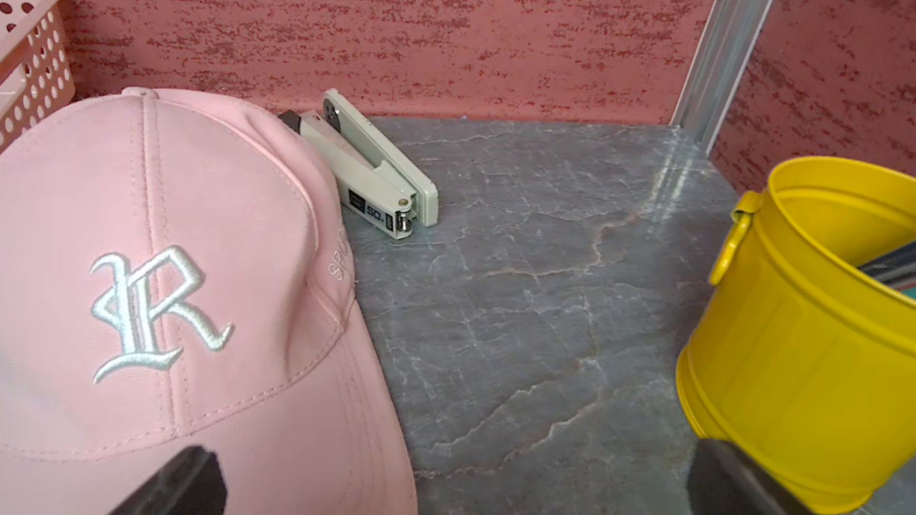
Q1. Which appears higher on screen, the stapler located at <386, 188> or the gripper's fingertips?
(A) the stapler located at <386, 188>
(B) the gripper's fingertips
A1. (A) the stapler located at <386, 188>

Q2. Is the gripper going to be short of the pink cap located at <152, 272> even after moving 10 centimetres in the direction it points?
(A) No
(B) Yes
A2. (A) No

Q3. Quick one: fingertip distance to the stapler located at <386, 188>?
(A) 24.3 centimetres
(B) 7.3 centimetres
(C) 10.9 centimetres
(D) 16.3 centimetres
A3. (A) 24.3 centimetres

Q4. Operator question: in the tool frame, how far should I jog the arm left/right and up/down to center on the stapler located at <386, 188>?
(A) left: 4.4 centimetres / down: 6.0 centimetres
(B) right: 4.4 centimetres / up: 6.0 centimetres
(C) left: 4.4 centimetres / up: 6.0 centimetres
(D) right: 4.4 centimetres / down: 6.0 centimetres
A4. (A) left: 4.4 centimetres / down: 6.0 centimetres

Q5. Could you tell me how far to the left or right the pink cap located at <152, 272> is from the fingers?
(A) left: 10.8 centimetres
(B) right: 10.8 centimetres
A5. (A) left: 10.8 centimetres

